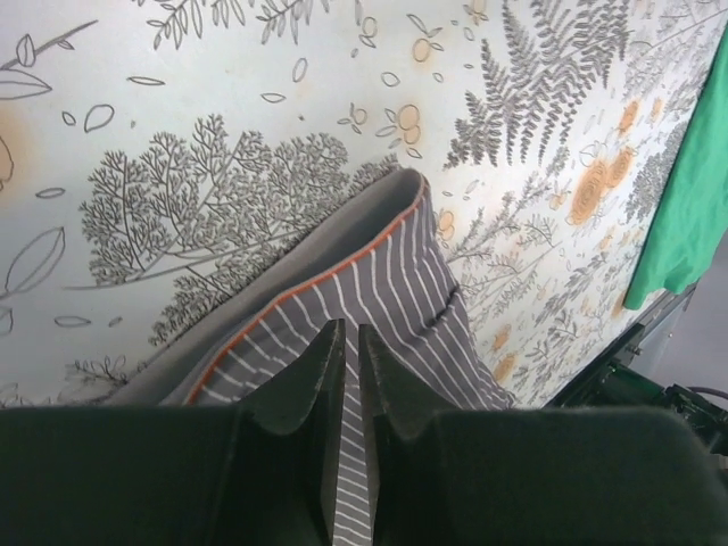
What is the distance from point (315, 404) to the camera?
0.264 feet

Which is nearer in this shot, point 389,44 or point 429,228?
point 389,44

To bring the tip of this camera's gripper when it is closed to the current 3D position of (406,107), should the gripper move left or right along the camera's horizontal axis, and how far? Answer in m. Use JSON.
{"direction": "right", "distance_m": 0.021}

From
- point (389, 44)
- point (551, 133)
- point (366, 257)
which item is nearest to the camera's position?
point (389, 44)

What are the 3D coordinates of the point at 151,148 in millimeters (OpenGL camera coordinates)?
(-55, 35, -120)

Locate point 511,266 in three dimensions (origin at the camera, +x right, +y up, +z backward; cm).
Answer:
(9.8, 0.7, -27.9)

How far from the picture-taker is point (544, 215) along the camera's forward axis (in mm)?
280

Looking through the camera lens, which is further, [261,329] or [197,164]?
[261,329]

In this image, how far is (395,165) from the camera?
180 millimetres

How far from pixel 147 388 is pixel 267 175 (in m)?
0.08

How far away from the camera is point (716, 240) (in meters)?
0.52

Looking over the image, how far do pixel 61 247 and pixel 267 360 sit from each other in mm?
82

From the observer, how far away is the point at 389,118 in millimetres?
168

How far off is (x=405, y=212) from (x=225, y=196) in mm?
71

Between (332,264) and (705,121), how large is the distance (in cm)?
38.3

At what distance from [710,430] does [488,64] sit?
44.8 cm

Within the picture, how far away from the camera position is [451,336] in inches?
9.46

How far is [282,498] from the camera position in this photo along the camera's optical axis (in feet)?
0.19

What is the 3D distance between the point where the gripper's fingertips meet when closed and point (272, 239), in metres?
0.04

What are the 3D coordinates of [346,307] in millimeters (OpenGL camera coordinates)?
(-4, -13, -185)

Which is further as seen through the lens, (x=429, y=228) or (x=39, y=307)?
(x=429, y=228)

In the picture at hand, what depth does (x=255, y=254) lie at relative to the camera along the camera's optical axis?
155 mm

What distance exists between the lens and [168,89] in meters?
0.12

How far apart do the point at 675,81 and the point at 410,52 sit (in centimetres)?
27.5

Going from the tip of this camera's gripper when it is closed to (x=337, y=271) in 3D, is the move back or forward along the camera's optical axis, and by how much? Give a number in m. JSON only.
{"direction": "forward", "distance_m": 0.023}

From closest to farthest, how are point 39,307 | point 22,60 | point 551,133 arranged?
point 22,60
point 39,307
point 551,133

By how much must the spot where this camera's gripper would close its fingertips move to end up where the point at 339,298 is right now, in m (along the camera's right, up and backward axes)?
(-0.005, 0.009, -0.030)
